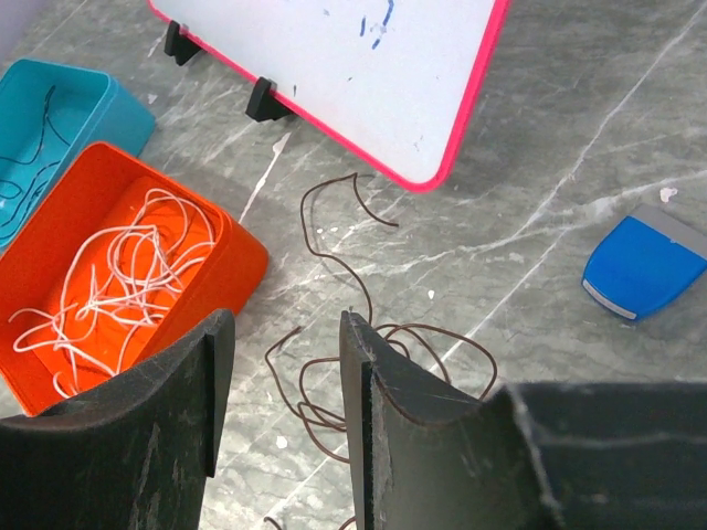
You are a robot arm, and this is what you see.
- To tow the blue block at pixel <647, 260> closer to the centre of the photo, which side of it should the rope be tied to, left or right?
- left
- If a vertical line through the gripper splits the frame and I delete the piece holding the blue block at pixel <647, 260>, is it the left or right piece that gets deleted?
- right
